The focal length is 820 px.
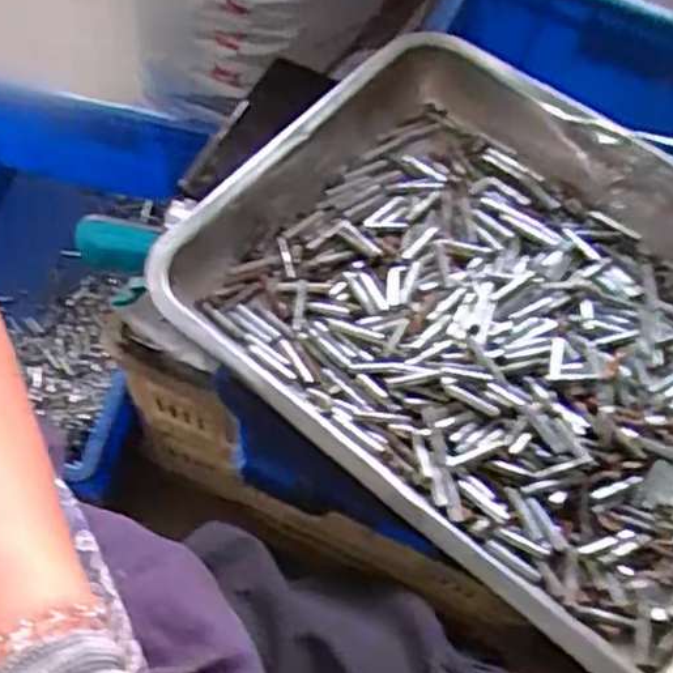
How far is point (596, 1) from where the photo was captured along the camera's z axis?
1.992 ft

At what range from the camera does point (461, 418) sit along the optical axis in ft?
1.38

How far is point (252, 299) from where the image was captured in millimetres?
458

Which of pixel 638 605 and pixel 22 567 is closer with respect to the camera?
pixel 22 567

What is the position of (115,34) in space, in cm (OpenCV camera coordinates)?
(-23.2, -31.6, 86.8)

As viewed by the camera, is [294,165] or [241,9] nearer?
[294,165]

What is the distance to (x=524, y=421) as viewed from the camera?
421 mm

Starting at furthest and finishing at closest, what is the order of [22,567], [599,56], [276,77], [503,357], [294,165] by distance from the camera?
[276,77], [599,56], [294,165], [503,357], [22,567]

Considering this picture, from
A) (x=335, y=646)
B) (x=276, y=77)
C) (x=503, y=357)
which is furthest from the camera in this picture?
(x=276, y=77)

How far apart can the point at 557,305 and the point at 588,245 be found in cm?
4.7

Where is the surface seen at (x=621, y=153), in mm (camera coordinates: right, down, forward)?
(168, -107, 497)

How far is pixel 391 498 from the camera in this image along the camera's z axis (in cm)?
38.1

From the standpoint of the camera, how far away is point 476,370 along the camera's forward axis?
430mm

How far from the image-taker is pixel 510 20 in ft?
2.06

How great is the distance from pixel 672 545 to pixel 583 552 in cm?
4.5

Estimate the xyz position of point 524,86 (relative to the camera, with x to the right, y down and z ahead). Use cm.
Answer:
(11.3, -15.0, 50.8)

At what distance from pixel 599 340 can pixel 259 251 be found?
0.635 ft

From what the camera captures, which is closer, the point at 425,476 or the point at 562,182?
the point at 425,476

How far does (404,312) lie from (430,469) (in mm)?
90

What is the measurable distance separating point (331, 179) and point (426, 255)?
7.7 centimetres

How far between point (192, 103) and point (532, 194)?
531 millimetres

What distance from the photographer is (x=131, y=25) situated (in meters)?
0.84

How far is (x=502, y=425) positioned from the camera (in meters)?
0.42
